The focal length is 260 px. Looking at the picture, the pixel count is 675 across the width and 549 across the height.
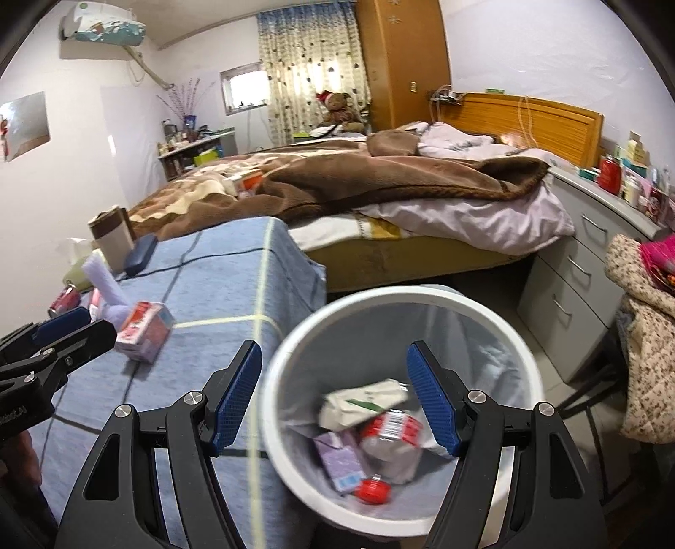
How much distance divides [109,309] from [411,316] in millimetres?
388

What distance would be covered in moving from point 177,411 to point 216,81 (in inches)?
118.07

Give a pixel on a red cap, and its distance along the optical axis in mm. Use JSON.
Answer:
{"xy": [371, 490], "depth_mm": 174}

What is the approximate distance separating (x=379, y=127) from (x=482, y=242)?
6.451 ft

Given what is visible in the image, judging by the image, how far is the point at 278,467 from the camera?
0.142 meters

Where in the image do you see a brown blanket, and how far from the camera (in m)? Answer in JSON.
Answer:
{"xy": [380, 178], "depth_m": 0.625}

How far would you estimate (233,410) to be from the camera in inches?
3.01

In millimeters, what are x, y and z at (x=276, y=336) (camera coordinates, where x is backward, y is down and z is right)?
(-273, 60, -59)

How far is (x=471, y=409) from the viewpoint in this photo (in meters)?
0.066

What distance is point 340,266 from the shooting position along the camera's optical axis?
0.675 meters

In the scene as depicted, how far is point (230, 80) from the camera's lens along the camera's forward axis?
1.956 meters

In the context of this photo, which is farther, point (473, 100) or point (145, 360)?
point (473, 100)

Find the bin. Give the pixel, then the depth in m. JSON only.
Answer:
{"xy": [532, 380], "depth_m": 0.157}

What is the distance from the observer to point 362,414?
234 mm

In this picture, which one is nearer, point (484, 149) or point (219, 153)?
point (484, 149)

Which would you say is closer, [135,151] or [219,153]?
[135,151]

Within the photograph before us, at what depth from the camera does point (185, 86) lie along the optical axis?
183.3 centimetres

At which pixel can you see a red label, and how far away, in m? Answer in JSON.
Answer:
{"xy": [392, 435], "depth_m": 0.207}

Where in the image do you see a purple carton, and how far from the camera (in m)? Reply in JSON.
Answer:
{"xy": [342, 460], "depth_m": 0.214}

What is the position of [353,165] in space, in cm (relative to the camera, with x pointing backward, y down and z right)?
(-65.2, -31.0, 6.1)

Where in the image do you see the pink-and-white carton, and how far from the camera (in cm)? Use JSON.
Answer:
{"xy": [146, 332], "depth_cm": 23.0}

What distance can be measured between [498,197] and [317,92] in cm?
230.4

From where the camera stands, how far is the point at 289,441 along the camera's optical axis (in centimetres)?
17.4
